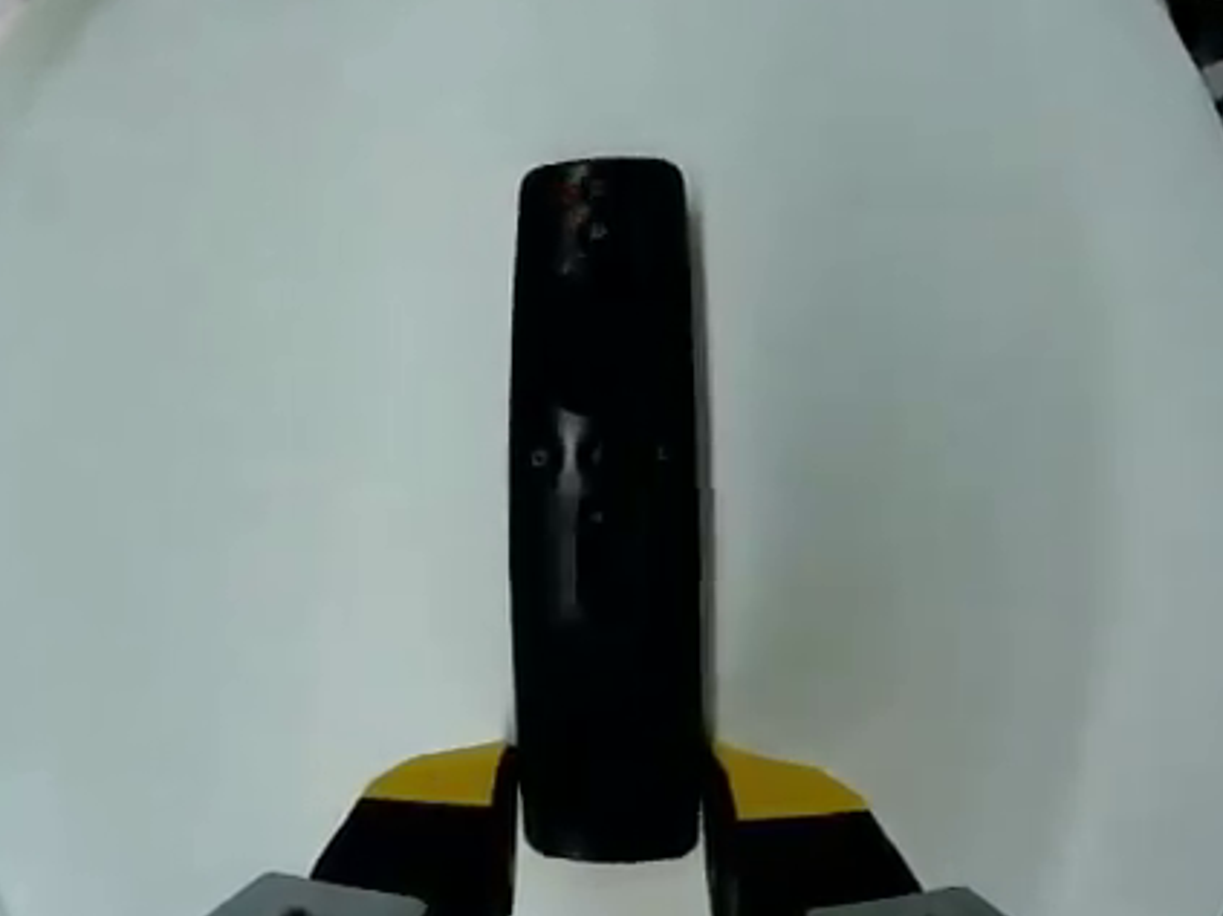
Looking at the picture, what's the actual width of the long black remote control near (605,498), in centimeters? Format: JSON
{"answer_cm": 3.6}

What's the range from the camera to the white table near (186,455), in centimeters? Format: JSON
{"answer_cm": 13.1}

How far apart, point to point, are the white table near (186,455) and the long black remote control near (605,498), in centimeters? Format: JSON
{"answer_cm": 11.5}

